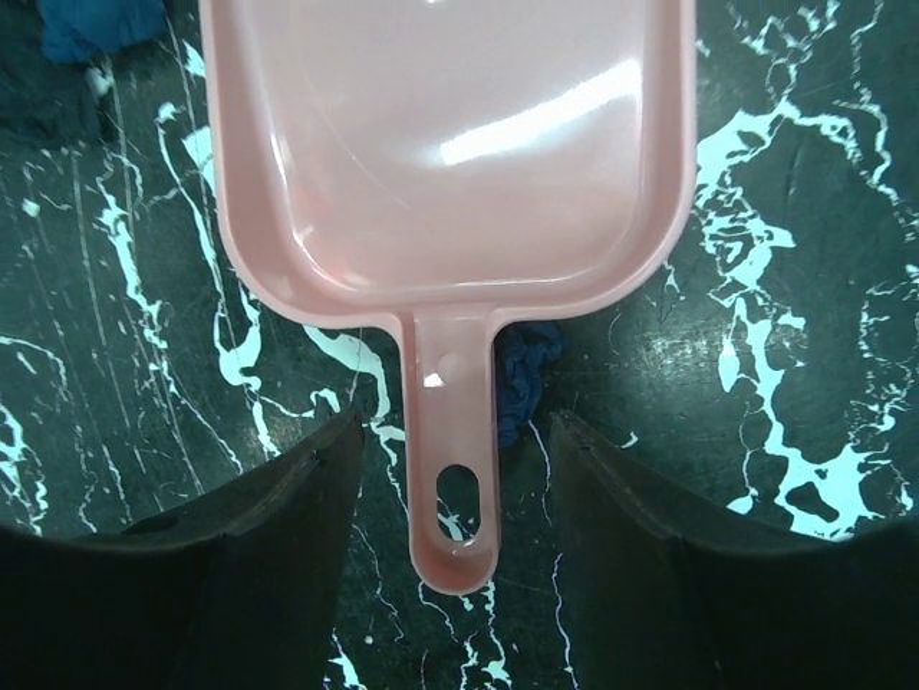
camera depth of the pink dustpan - 18.2 centimeters.
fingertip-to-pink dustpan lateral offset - 0.3 centimeters to the left.
